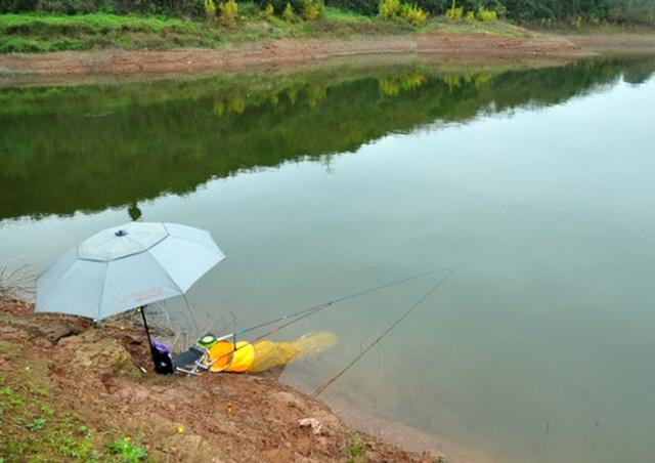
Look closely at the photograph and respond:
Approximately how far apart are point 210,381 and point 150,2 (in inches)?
1631

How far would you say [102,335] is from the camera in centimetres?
659

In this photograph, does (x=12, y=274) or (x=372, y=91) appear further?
(x=372, y=91)

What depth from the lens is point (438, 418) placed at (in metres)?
6.05

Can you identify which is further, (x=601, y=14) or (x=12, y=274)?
(x=601, y=14)

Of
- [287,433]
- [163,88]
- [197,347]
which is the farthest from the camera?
[163,88]

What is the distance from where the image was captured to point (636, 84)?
1310 inches

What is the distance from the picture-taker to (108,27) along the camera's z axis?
113 ft

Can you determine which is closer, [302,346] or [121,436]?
[121,436]

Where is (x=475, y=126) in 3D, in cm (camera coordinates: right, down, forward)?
(596, -423, 2177)

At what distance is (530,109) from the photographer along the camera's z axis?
25469mm

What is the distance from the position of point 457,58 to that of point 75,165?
37829 millimetres

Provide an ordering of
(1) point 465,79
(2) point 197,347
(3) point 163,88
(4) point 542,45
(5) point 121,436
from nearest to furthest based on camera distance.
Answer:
(5) point 121,436, (2) point 197,347, (3) point 163,88, (1) point 465,79, (4) point 542,45

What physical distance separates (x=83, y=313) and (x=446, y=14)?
2336 inches

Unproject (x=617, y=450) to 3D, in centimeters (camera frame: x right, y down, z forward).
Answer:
(305, 230, 568)

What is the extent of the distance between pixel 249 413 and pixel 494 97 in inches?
1046

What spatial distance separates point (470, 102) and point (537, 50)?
27.3 metres

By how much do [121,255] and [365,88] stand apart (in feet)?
87.8

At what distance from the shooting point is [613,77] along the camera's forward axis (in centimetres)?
3684

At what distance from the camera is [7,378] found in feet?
15.4

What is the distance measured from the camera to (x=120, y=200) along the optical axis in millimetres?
13109

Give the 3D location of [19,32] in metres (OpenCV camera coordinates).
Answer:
(-18.23, -11.80, 32.03)

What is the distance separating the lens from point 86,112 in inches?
893
